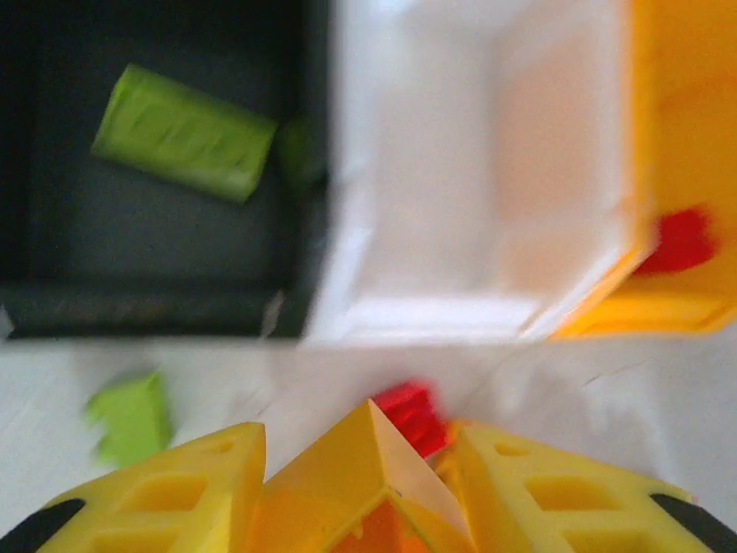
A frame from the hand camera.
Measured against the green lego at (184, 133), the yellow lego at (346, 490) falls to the right in the image.
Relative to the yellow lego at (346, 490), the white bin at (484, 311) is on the right in the image.
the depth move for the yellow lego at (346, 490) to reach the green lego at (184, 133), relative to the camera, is farther
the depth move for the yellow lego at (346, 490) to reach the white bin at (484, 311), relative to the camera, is farther
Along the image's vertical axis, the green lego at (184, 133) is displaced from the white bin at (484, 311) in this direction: up.
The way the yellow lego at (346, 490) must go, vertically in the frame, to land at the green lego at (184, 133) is up.
